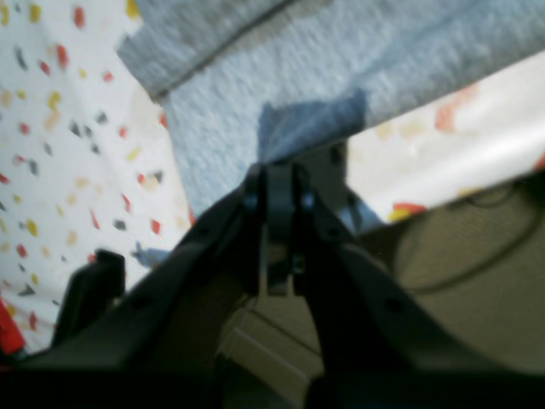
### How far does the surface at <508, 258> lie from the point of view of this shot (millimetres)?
722 millimetres

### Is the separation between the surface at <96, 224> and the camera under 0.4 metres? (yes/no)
Yes

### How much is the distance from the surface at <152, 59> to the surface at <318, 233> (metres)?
0.126 metres

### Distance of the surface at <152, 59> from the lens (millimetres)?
153 millimetres

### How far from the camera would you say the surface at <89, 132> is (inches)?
7.6 inches

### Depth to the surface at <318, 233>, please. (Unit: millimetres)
86 millimetres

